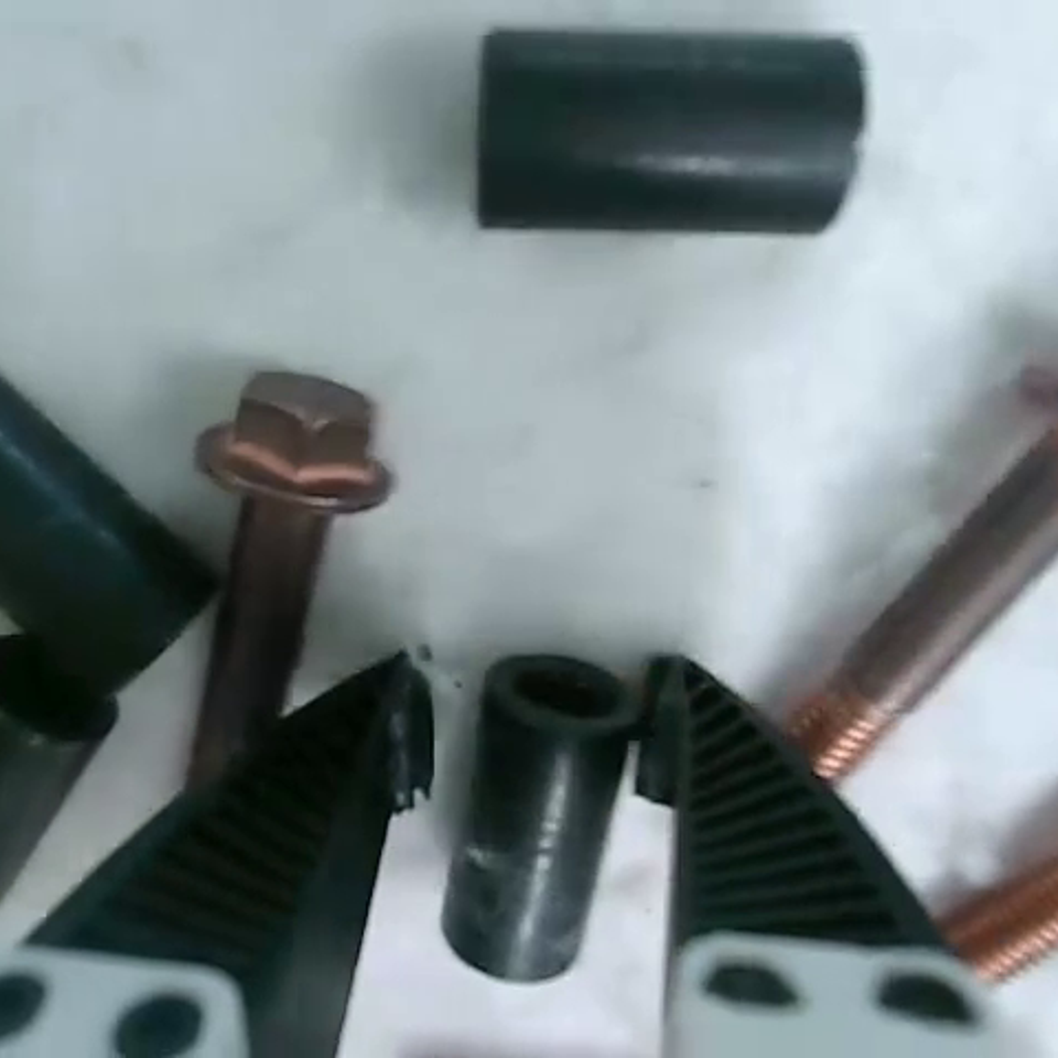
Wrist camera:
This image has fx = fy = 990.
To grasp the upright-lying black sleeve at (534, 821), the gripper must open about 0.02 m.
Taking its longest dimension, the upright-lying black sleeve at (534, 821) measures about 0.04 m.
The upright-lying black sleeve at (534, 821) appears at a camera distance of 0.12 m.
